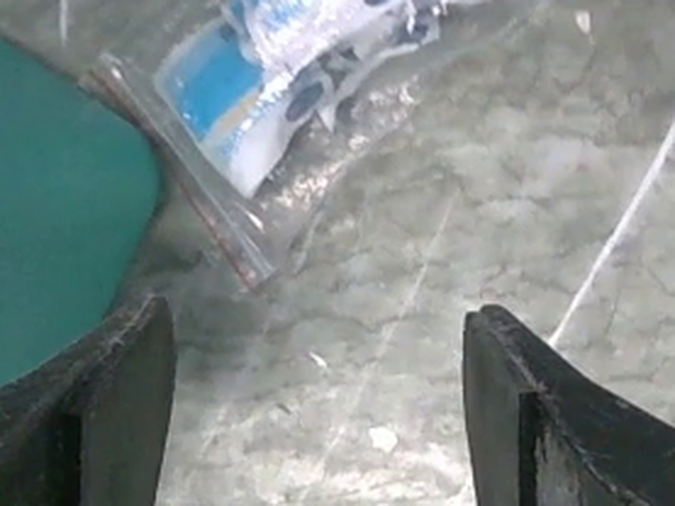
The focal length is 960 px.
Query: Quick check: how far is point (386, 400) from point (181, 142)?
A: 9.9 centimetres B: 5.2 centimetres
Result: A
Query: Depth reading at point (605, 419)?
A: 6.1 centimetres B: 9.5 centimetres
Result: B
Query: From this vantage point, how far off is point (176, 305)?
A: 54.1 centimetres B: 16.9 centimetres C: 30.3 centimetres
Result: C
Query: Point (605, 419) to point (413, 473), how far?
A: 19.3 centimetres B: 28.8 centimetres
Result: A
Query: Compute the depth of point (386, 400) in camera coordinates.
A: 47.6 centimetres B: 16.7 centimetres C: 28.2 centimetres D: 9.9 centimetres
Result: C
